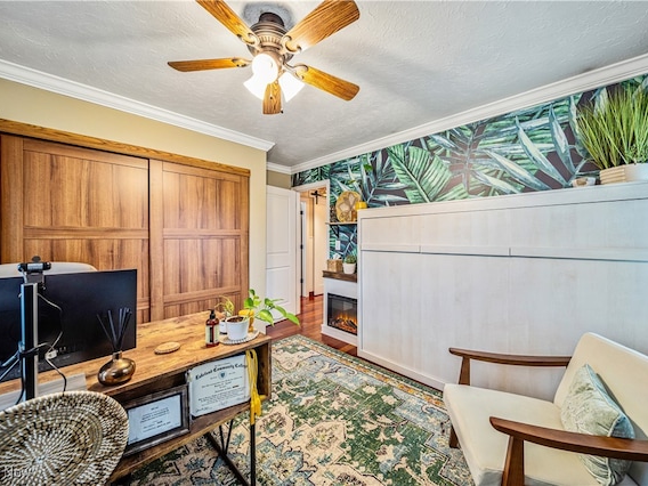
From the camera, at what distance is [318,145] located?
3435mm

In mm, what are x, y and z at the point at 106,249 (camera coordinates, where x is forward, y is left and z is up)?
(2368, 1950, -57)

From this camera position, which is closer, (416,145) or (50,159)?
(50,159)

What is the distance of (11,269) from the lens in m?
1.60

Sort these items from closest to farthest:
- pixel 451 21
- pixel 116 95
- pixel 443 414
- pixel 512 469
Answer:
pixel 512 469 < pixel 451 21 < pixel 443 414 < pixel 116 95

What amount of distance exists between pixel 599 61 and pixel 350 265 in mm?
2787

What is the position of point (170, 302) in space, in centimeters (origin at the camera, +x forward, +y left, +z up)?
(272, 159, -63)

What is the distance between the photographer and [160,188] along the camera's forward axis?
2652 mm

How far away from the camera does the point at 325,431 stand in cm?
182

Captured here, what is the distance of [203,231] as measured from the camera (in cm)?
293

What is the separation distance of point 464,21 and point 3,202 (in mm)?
3360

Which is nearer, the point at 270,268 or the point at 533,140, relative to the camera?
the point at 533,140

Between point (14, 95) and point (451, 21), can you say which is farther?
point (14, 95)

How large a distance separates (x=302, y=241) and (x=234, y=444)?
163 inches

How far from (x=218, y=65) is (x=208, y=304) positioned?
7.90 feet

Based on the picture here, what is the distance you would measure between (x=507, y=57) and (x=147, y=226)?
3318mm

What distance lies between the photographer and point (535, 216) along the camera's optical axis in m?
1.80

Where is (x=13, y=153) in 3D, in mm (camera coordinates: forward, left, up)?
(2010, 2338, 675)

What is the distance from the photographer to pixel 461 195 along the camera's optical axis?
8.40 ft

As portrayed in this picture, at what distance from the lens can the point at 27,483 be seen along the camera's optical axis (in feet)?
1.96

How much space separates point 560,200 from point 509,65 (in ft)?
3.37

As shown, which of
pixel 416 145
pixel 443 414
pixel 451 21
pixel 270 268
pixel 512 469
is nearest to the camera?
pixel 512 469

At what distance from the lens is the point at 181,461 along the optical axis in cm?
160
